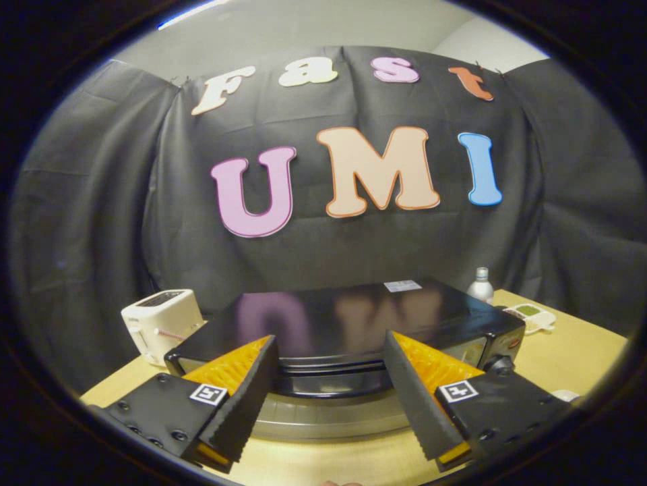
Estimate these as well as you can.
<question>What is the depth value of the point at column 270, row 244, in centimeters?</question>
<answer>That's 71.9 cm.</answer>
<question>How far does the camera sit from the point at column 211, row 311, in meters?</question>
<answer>0.747 m or so.</answer>
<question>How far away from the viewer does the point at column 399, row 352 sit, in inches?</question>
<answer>About 4.3 in from the camera.</answer>
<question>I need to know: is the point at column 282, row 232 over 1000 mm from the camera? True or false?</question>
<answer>false</answer>
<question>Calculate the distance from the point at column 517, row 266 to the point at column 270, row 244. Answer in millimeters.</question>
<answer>My estimate is 1012 mm.</answer>
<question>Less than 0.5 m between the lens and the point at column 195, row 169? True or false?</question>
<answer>false</answer>
